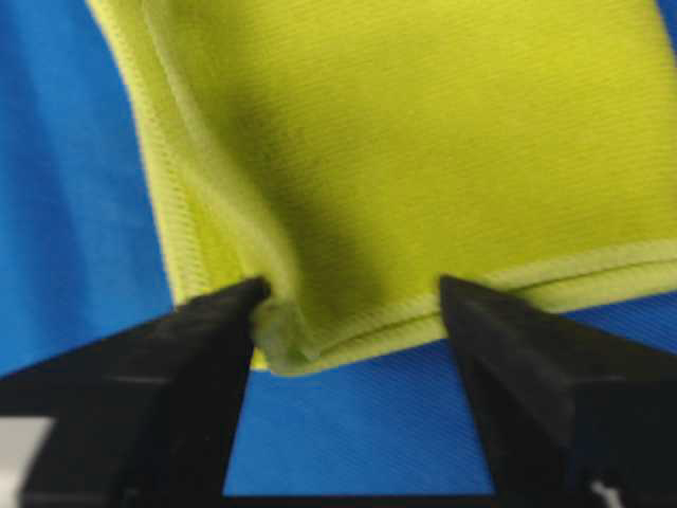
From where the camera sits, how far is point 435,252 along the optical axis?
191 millimetres

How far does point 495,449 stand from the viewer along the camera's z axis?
0.394 feet

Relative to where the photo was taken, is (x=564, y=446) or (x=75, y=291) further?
(x=75, y=291)

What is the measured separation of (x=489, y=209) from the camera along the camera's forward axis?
188 mm

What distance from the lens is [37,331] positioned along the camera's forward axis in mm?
231

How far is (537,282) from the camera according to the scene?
0.186 m

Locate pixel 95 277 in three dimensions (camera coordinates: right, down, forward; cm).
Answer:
(-7.9, 0.5, 22.8)

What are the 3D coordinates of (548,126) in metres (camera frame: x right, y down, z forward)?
(0.059, -0.038, 0.188)

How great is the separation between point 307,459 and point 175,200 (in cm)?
9.3

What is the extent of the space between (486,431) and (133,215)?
5.76 inches

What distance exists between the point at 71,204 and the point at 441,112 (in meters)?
0.128

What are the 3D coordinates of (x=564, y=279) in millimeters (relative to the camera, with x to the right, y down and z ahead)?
(62, 4, 186)

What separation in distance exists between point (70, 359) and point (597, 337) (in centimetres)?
7.8

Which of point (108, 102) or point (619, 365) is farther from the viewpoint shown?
point (108, 102)

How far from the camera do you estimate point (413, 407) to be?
0.720ft

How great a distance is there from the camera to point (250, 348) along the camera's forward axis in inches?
5.52

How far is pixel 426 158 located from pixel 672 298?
0.274ft

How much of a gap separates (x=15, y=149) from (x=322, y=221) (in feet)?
0.388

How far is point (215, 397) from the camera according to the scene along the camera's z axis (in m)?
0.118

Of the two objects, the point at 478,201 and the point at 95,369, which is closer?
the point at 95,369

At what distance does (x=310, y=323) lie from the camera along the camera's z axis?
0.616ft
